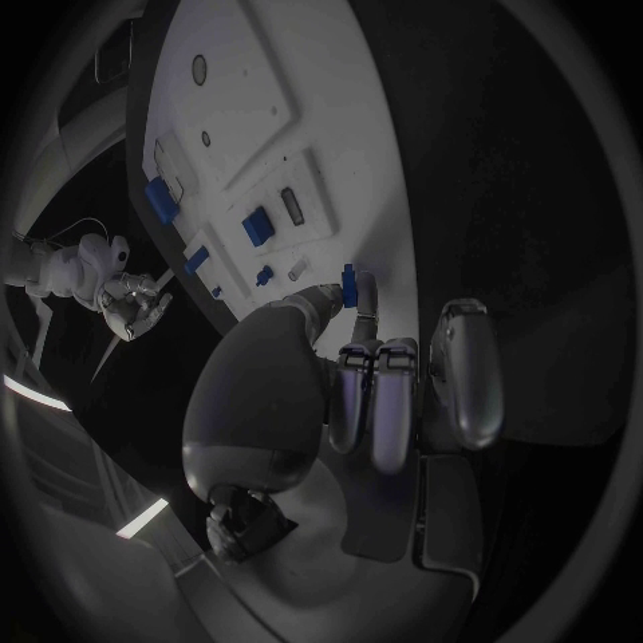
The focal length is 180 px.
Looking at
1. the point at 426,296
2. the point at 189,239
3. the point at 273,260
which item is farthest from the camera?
the point at 189,239

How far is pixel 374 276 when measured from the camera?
13.6 cm

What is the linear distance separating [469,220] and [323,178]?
0.306 feet

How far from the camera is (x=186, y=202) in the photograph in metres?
0.196

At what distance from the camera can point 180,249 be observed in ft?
1.102

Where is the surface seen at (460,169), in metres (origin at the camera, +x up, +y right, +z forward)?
(0.064, 0.071, 0.065)

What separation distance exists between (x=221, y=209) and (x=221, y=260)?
0.209 feet

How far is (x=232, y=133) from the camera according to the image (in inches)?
3.83

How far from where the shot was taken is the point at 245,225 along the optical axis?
0.433ft

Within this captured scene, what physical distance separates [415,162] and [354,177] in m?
0.037

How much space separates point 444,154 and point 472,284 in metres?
0.071

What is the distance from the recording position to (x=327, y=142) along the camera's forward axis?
8.8 cm

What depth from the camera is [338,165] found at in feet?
0.313

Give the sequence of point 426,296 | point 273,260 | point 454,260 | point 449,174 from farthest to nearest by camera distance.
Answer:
point 273,260
point 426,296
point 454,260
point 449,174

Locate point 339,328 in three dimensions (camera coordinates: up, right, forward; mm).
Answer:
(-5, 18, 203)

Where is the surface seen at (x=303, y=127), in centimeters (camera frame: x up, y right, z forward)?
(9.7, -1.2, 8.7)

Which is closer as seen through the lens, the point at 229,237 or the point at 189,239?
the point at 229,237

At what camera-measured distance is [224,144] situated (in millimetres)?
106

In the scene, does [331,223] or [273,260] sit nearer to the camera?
[331,223]

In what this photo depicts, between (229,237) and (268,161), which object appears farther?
(229,237)

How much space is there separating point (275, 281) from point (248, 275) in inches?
1.99

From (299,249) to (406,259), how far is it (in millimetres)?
93

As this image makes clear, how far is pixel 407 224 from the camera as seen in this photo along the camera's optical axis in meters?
0.097
